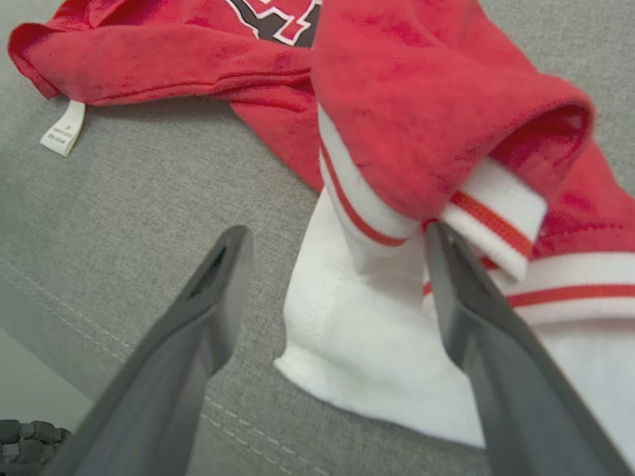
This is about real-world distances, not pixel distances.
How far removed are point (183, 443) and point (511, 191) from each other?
0.08 meters

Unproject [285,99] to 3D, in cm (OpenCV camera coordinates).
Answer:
(-1.4, -6.0, 18.8)

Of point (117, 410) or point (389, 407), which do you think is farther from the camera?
point (389, 407)

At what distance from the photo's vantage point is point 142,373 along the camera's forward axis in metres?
0.07

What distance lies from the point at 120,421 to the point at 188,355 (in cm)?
1.6

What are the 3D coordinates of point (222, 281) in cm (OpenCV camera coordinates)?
(-1.9, 0.9, 9.2)

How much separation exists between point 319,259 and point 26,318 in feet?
0.51

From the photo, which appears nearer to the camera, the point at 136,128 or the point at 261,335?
the point at 261,335

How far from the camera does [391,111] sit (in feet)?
0.33

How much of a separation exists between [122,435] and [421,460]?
0.313ft

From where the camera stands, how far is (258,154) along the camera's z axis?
200 mm

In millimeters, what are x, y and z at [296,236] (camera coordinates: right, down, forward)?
(-8, -1, 177)

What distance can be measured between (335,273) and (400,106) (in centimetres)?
6.7

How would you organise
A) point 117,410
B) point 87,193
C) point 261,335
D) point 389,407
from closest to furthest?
point 117,410 → point 389,407 → point 261,335 → point 87,193

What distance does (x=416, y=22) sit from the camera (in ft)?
0.38

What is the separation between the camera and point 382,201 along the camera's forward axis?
4.11 inches

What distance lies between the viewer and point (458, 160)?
91 millimetres

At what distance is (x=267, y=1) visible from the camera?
0.24 m

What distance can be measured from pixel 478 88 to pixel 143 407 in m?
0.09

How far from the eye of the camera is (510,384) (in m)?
0.07

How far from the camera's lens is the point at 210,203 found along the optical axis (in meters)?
0.20

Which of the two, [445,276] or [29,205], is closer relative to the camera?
[445,276]

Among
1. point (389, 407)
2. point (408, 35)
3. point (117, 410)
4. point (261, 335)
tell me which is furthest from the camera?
point (261, 335)
